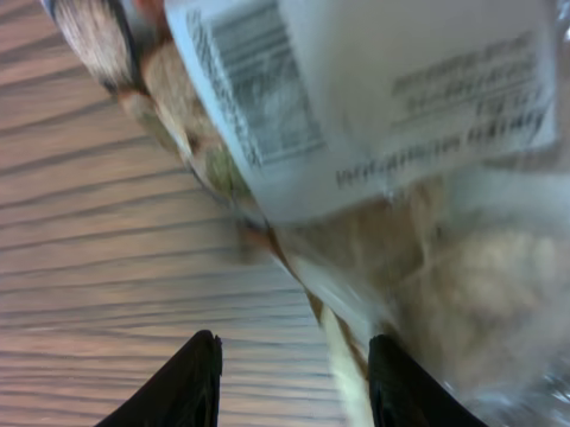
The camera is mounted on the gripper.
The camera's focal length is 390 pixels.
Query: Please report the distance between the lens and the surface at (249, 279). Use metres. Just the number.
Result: 0.114
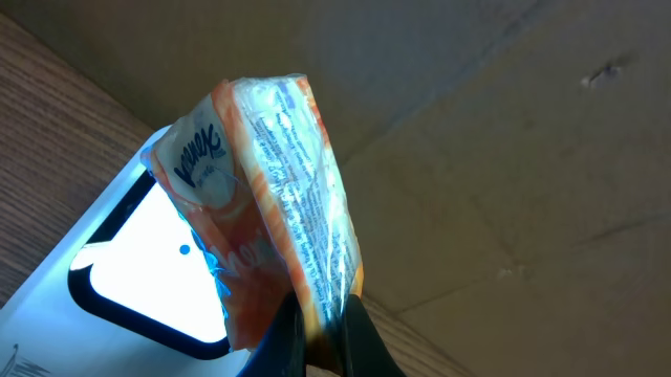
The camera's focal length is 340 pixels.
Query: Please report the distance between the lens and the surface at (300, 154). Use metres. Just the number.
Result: 0.084
